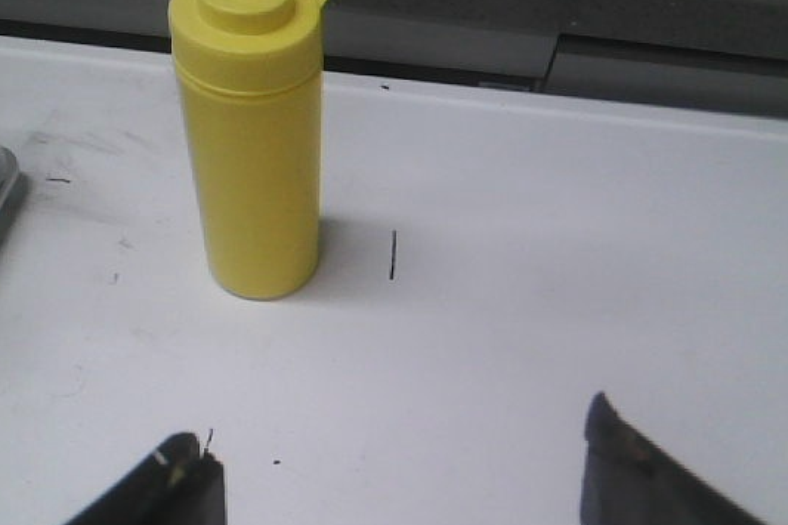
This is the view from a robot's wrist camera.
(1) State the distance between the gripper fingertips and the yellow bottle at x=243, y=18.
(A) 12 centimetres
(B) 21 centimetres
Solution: B
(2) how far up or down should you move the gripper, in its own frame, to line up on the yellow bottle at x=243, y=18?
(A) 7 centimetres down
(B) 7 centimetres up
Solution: B
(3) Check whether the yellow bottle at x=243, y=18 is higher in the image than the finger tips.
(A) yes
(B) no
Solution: A
